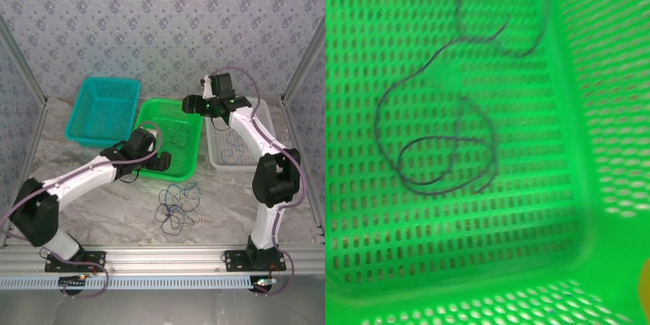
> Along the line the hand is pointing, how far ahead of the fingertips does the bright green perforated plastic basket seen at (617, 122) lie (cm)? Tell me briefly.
About 14 cm along the axis.
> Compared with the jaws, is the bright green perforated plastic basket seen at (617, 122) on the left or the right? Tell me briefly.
Confirmed: right.
